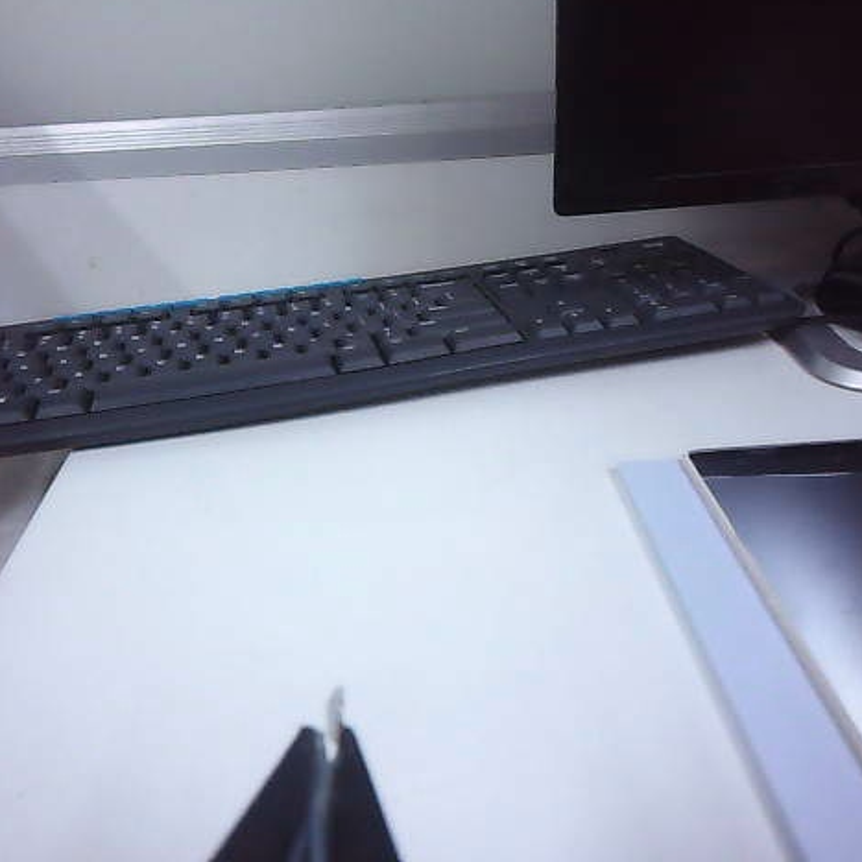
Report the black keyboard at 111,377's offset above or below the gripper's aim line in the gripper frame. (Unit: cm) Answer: 9.6cm down.
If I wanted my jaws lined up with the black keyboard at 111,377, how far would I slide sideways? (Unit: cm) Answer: 13.6cm left.
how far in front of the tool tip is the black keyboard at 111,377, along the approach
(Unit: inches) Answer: 11.5in.
